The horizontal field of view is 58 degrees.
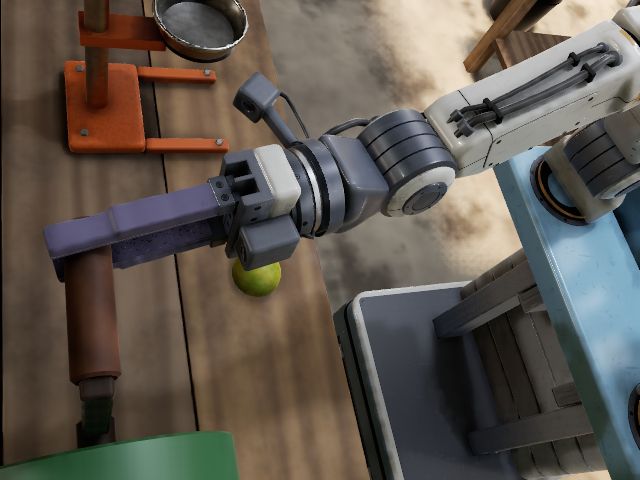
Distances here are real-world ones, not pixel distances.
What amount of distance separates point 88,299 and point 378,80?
6.622ft

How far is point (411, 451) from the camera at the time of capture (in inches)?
53.94

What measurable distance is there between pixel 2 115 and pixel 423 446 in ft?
3.711

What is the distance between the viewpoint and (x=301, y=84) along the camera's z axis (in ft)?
6.765

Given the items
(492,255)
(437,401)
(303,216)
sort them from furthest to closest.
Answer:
1. (492,255)
2. (437,401)
3. (303,216)

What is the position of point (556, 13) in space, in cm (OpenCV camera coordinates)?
(116.2, -111.3, 281.6)

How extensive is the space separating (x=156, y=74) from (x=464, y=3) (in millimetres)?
2120

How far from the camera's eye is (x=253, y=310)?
0.773m

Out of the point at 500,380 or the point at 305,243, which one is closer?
the point at 305,243

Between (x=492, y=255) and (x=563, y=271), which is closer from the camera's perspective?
(x=563, y=271)

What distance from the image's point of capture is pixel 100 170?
78.8 centimetres

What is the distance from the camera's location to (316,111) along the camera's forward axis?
79.93 inches

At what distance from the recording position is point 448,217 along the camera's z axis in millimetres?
2019

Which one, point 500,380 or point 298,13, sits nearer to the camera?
point 500,380

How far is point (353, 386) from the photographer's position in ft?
5.071

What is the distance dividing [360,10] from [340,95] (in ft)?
1.586

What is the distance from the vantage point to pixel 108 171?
79.1 centimetres

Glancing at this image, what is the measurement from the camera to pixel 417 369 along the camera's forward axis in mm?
1470

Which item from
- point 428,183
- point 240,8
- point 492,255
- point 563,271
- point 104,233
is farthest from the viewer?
point 492,255

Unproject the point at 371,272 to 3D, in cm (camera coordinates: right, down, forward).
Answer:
(16.3, 10.3, 181.5)

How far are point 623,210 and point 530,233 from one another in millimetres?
182

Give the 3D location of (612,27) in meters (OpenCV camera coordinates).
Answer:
(0.225, -0.164, 0.441)

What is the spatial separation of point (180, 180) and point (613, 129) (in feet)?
1.911
